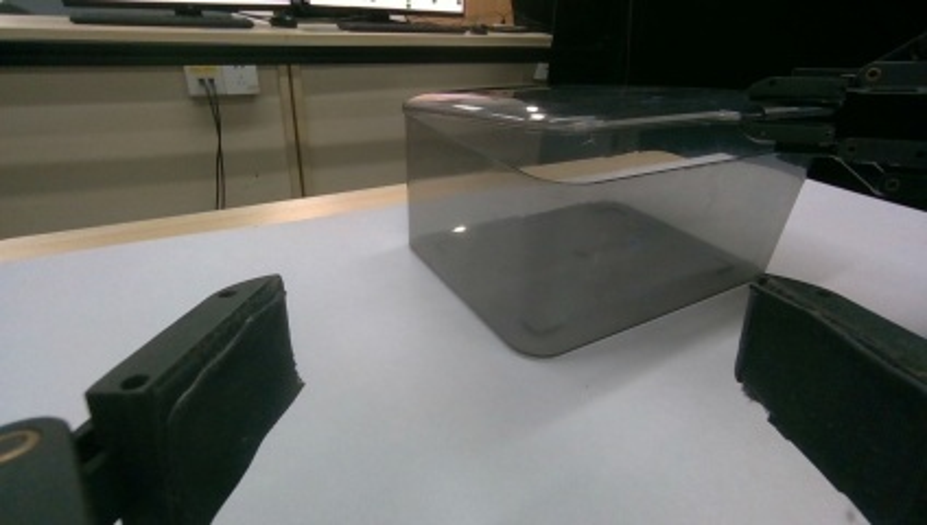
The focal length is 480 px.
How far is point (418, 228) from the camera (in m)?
0.330
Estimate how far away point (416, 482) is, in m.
0.184
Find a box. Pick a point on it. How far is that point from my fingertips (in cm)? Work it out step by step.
Where the fingertips would meet: pixel (504, 294), depth: about 11.4 cm
Box: pixel (600, 197), depth: about 21.1 cm
Forward = object depth - fingertip depth = 21.1 - 11.4 = 9.7 cm
Right of the fingertips: about 5.1 cm
Down from the fingertips: about -3.6 cm
Distance = sqrt(forward^2 + right^2 + down^2) = sqrt(9.7^2 + 5.1^2 + (-3.6)^2) = 11.5 cm
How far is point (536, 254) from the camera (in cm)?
22.3
